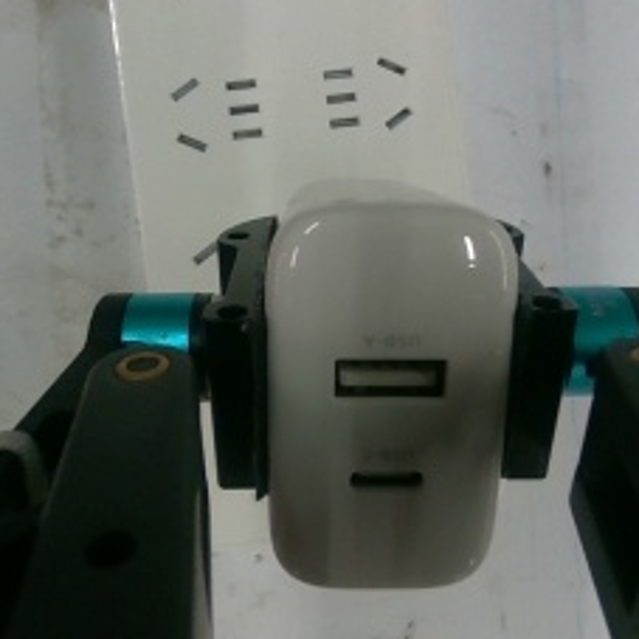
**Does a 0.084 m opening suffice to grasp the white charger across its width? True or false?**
true

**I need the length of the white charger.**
close to 0.060 m

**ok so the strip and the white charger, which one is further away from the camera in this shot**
The strip is further.

